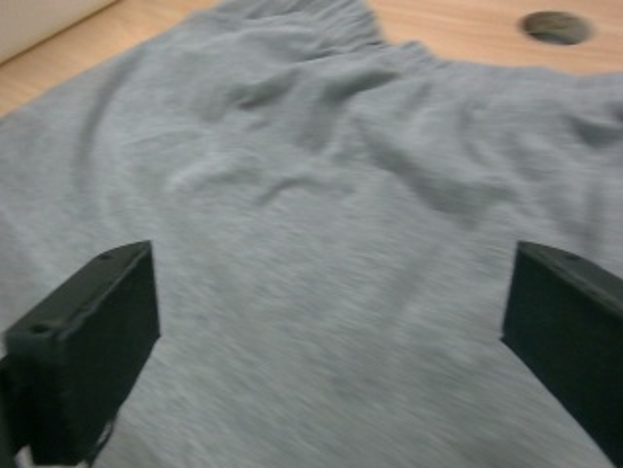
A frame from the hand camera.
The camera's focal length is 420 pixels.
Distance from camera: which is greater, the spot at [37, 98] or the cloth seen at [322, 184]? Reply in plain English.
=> The farther one is the spot at [37, 98].
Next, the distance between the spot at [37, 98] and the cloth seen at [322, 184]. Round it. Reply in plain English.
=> That's roughly 21 cm.
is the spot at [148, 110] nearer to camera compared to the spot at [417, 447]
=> no
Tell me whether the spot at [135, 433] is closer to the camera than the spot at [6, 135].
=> yes
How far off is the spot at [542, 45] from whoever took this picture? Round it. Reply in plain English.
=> 31 cm or so.
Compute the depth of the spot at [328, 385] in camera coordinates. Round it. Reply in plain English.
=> That's 17 cm.
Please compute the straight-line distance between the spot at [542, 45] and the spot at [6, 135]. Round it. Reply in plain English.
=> roughly 38 cm
